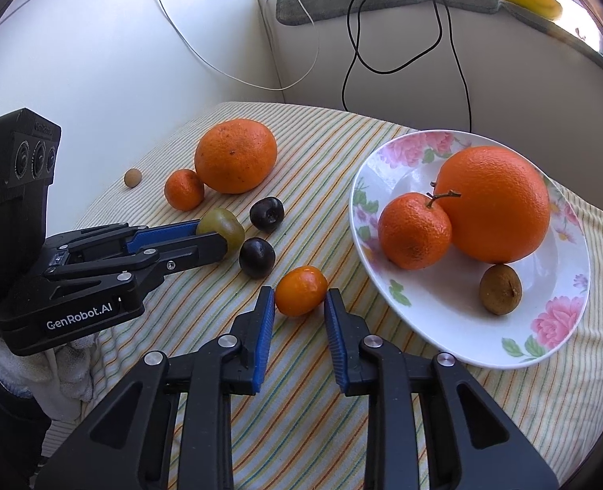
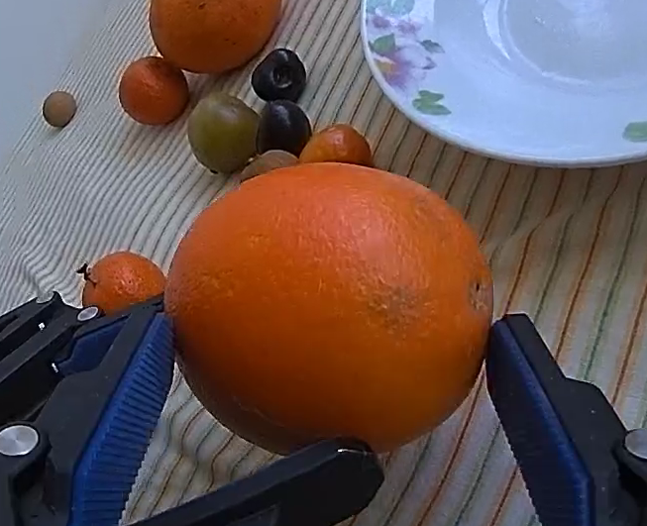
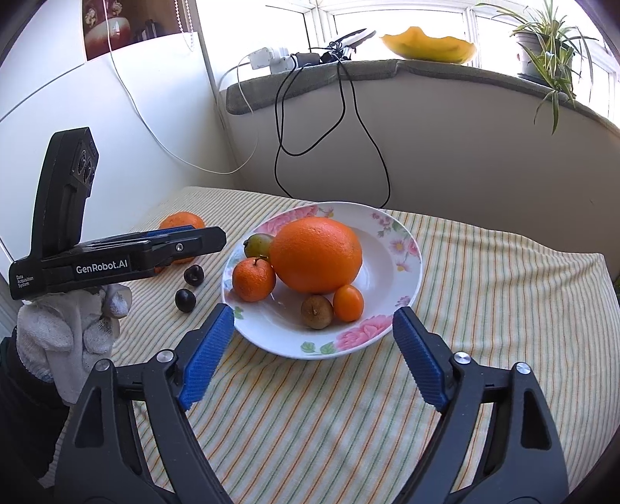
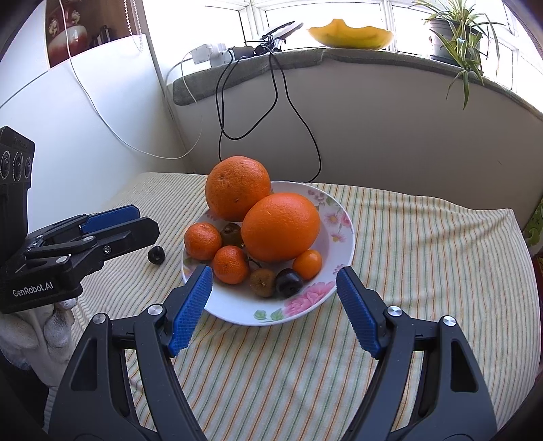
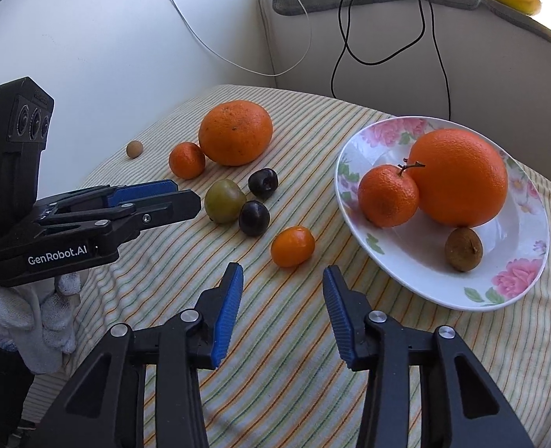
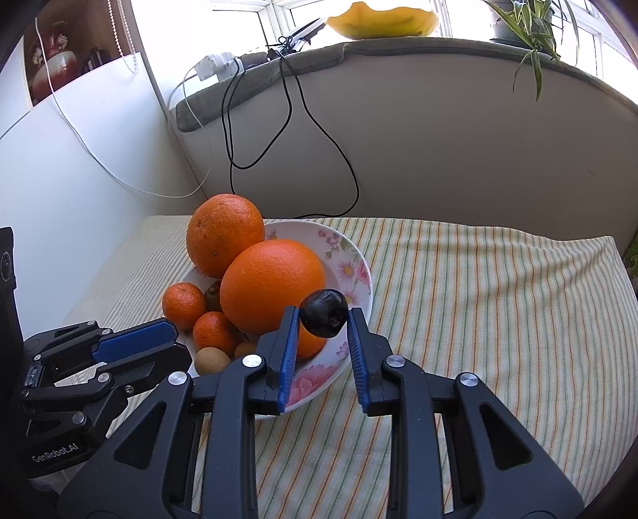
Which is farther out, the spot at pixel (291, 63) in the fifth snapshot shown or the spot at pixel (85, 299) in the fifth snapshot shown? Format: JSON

{"result": "spot at pixel (291, 63) in the fifth snapshot shown"}

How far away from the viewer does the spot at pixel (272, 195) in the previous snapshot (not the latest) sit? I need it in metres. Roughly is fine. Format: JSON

{"result_m": 0.19}

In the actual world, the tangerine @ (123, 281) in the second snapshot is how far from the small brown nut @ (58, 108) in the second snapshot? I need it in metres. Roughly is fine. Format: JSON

{"result_m": 0.24}

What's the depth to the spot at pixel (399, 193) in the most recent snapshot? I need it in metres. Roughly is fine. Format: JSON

{"result_m": 0.42}

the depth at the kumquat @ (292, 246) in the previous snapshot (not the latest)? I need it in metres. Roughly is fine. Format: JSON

{"result_m": 0.14}

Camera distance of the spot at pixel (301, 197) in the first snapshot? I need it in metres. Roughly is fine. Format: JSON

{"result_m": 0.19}

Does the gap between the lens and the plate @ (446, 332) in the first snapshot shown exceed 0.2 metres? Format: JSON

{"result": false}

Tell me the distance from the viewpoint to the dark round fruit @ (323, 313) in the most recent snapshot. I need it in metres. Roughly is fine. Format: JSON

{"result_m": 0.11}

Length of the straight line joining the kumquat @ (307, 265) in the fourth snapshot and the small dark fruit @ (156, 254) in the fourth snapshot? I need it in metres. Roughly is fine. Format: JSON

{"result_m": 0.18}

